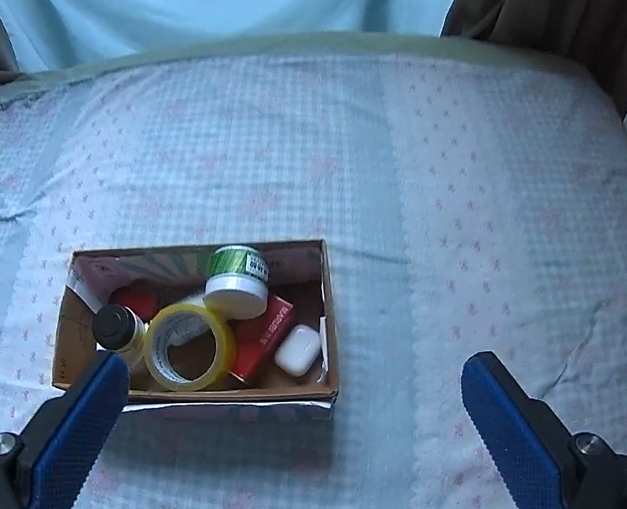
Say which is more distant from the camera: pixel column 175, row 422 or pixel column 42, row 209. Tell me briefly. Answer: Pixel column 42, row 209, I'd say.
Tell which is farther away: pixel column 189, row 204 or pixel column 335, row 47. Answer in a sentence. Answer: Pixel column 335, row 47 is more distant.
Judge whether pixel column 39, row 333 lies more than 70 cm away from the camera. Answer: no
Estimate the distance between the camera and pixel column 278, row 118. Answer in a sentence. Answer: It's about 64.0 cm away.
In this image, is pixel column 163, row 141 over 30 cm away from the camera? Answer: yes
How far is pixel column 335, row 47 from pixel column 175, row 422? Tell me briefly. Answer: ~68.6 cm
